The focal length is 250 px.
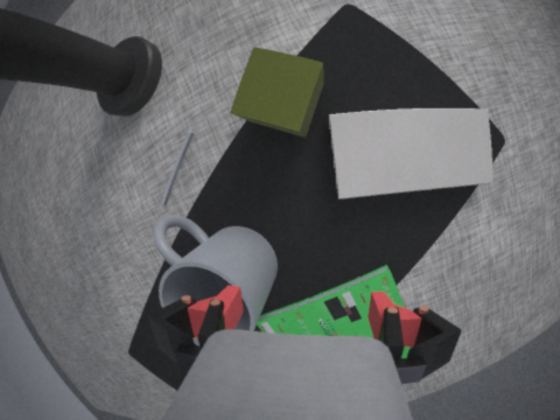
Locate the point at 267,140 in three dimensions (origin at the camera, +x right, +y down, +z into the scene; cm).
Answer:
(-1.2, -6.1, 21.7)

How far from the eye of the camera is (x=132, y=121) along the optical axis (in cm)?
23.9

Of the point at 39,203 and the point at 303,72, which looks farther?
the point at 39,203

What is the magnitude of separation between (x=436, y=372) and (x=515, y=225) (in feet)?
0.702

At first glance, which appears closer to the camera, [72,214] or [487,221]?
[487,221]

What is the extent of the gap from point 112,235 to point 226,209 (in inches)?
6.76

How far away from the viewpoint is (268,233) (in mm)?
235

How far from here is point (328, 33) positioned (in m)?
0.187

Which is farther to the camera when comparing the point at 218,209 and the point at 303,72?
the point at 218,209

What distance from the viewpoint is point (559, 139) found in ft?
0.500

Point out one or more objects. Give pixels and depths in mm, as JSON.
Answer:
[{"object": "mug", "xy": [223, 257], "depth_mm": 171}, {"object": "box", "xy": [410, 149], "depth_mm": 177}, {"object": "cube", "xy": [279, 91], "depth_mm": 158}]

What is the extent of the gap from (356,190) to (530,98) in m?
0.231

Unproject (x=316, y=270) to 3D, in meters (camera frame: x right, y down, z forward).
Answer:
(0.034, 0.057, 0.234)

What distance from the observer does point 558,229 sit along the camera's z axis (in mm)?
172

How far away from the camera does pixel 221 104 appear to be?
218mm

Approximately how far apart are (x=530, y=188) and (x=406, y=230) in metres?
0.160

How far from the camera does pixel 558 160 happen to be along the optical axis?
6.22 inches

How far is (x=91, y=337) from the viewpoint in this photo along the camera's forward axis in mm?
347
